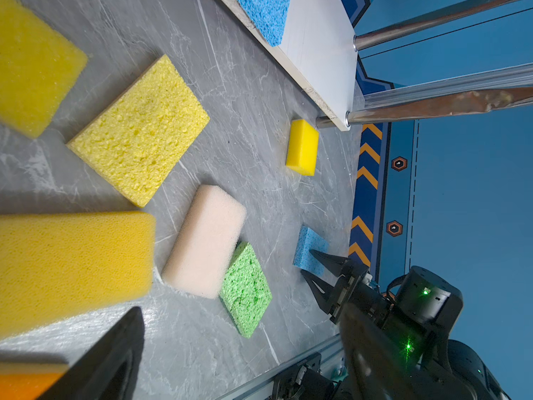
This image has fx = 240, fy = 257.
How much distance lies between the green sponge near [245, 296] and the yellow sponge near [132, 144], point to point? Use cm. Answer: 24.4 cm
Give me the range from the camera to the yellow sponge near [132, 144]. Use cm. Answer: 21.4 cm
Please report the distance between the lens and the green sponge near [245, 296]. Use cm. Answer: 33.8 cm
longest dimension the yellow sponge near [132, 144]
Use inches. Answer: 4.7 in
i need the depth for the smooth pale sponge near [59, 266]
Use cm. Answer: 16.8 cm
